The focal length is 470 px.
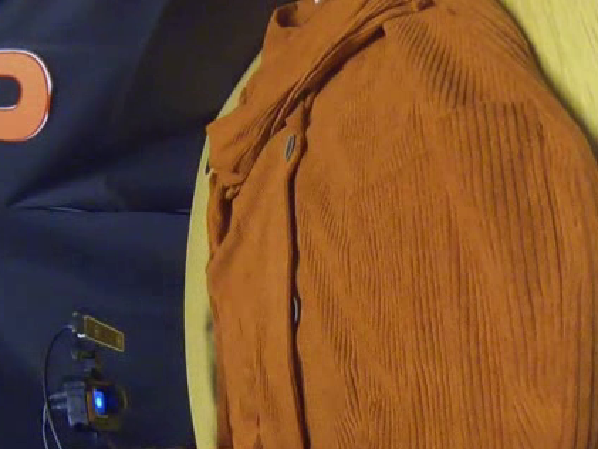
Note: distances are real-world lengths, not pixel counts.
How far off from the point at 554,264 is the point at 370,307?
104 millimetres

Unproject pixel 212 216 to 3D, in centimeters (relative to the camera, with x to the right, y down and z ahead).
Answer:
(-10.1, -1.5, 52.4)

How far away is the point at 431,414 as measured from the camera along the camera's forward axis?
15.4 cm

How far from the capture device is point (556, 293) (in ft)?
0.37

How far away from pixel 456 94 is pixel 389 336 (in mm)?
121

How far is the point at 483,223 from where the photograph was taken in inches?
5.71

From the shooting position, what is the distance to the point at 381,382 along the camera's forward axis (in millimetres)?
189

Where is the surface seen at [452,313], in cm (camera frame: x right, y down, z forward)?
(5.5, 3.6, 15.4)

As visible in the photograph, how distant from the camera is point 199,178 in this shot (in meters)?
0.90

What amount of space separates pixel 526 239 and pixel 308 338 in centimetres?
16.4

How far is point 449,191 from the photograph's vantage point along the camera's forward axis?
6.62 inches

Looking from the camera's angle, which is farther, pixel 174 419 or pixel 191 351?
pixel 174 419

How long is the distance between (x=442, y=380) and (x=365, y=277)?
75mm

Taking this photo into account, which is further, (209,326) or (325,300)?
(209,326)

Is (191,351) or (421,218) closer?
(421,218)

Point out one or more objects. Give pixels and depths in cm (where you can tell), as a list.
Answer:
- shirt [428,287]: 17.1 cm
- black booth wall [2,245]

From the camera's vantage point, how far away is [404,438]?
6.52 inches

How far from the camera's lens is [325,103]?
0.32 m
